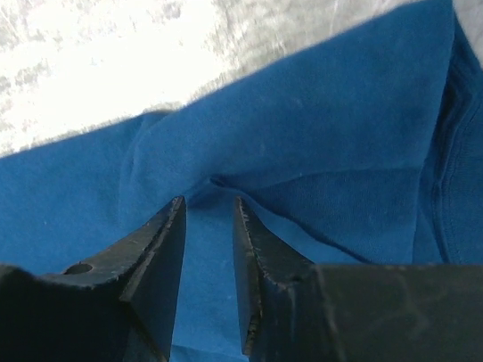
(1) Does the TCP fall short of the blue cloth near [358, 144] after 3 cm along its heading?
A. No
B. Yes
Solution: A
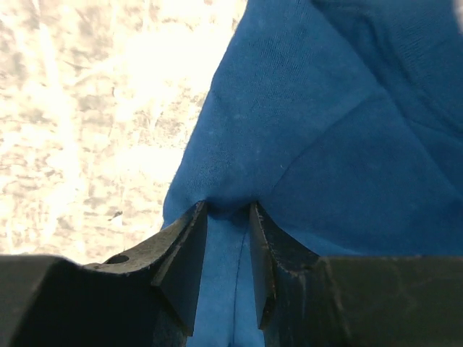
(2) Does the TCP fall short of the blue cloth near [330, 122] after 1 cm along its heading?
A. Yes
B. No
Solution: A
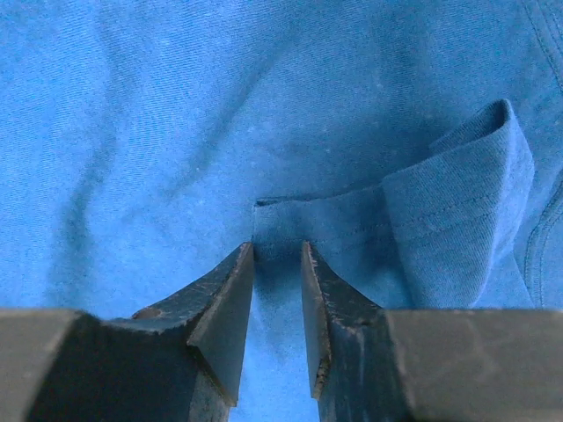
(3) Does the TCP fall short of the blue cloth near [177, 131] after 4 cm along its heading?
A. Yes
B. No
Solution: B
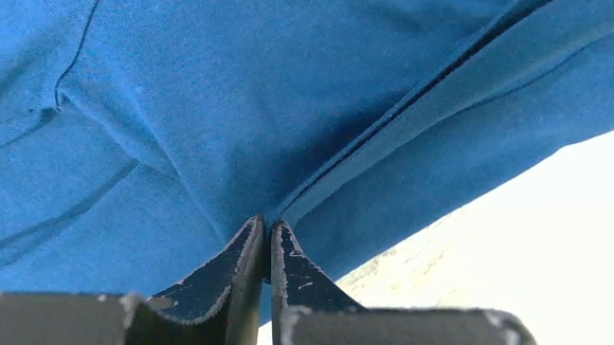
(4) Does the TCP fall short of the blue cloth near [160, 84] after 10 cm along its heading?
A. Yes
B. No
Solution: B
